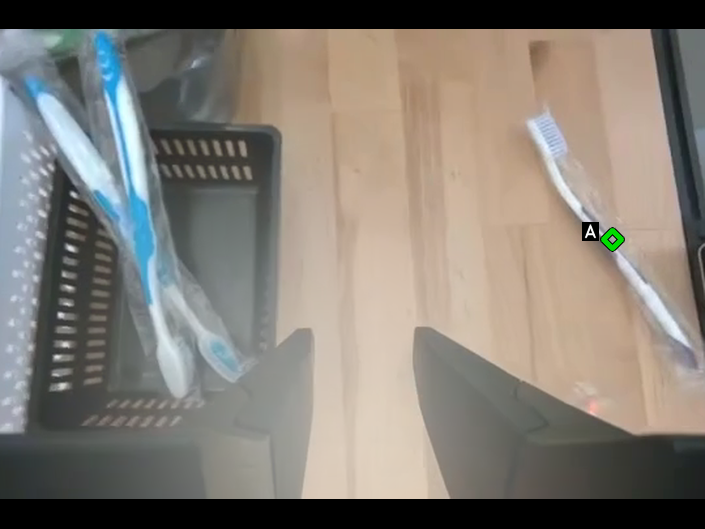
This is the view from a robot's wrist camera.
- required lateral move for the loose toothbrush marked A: Right.
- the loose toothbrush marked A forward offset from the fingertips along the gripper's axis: 16 cm.
